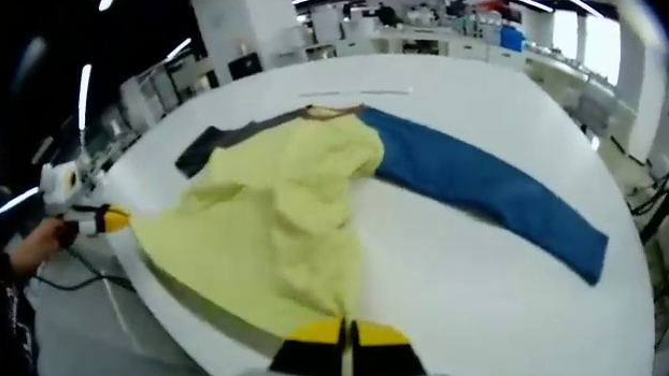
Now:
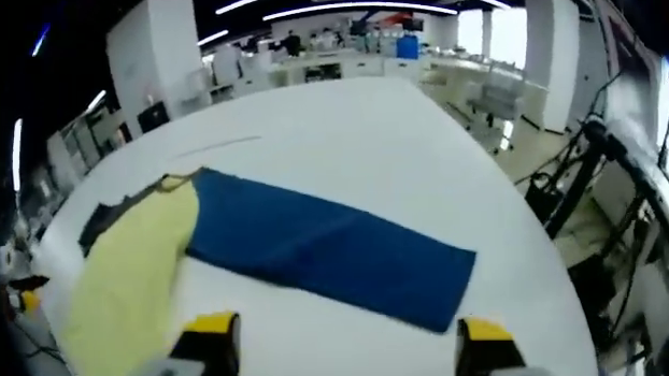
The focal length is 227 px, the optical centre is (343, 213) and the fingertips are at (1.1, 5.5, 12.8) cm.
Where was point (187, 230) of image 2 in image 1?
[371, 155]
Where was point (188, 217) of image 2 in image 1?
[367, 144]
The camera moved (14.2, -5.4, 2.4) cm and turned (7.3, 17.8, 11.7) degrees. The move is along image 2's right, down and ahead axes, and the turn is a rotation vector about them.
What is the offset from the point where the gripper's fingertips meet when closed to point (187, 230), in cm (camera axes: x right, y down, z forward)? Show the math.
Match in image 1: (371, 155)
Lens distortion: too large to triangulate
Depth by eye ≈ 24.1 cm
Right of the camera ≈ -20.0 cm
Down from the camera ≈ 2.2 cm
From the fingertips = (right, down, depth) − fingertips = (-20.0, 2.2, 24.1) − (1.1, 5.5, 12.8) = (-21.1, -3.3, 11.3) cm
Would the fingertips close on that exact spot? no
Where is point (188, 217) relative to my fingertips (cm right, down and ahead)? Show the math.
Match in image 1: (367, 144)
Lens distortion: too large to triangulate
Depth by eye ≈ 26.2 cm
Right of the camera ≈ -21.5 cm
Down from the camera ≈ 0.6 cm
From the fingertips = (right, down, depth) − fingertips = (-21.5, 0.6, 26.2) − (1.1, 5.5, 12.8) = (-22.6, -4.9, 13.4) cm
Would the fingertips close on that exact spot? no
